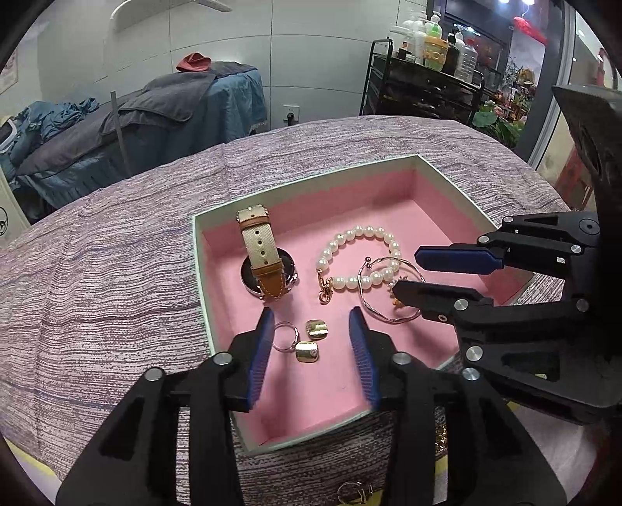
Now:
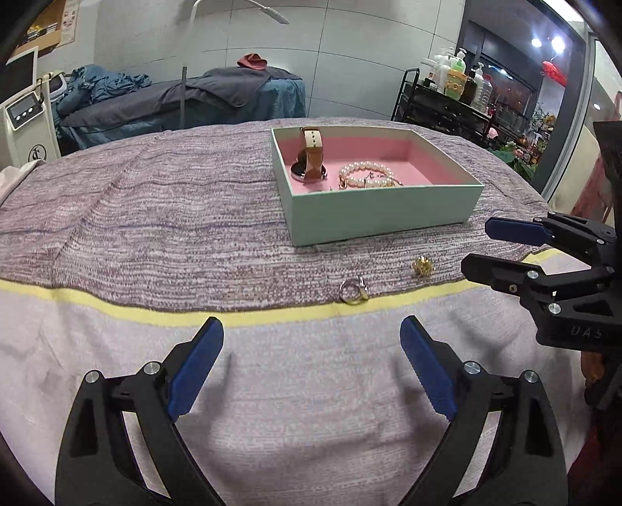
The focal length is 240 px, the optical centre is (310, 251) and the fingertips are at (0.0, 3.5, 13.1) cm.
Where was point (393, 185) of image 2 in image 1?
[403, 273]
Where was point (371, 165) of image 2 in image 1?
[363, 231]
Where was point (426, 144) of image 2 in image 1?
[436, 176]
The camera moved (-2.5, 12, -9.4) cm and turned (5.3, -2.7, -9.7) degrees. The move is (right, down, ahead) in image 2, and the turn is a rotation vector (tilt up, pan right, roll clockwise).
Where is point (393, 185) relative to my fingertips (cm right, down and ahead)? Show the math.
Same point in image 1: (403, 273)
Lens distortion: small
Corrected for the turn = (403, 273) rotated by (-5.3, 2.7, 9.7) degrees = (411, 313)
Shift in y = 313 - 185 = 128 px
Pixels from centre = 313 - 251 = 62 px
Depth = (focal length * move down - pixels from centre * move ahead) / shift = (240 * 12 - 62 * (-9.4)) / 128 = (2880 - (-582.8)) / 128 = 3462.8 / 128 = 27.1 cm
Right of the camera: about 10.1 cm
Down from the camera: about -8.0 cm
Offset = (right, down, depth) - fingertips = (10.1, -8.0, 27.1) - (0.0, 3.5, 13.1) = (10.1, -11.5, 14.0) cm
Would the fingertips close on that exact spot? no
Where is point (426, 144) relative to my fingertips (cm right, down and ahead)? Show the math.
Same point in image 1: (436, 176)
Lens distortion: too large to triangulate
Estimated depth: about 26.4 cm
Right of the camera: about 15.2 cm
Down from the camera: about -14.0 cm
Offset = (right, down, depth) - fingertips = (15.2, -14.0, 26.4) - (0.0, 3.5, 13.1) = (15.2, -17.5, 13.3) cm
Would the fingertips close on that exact spot? no
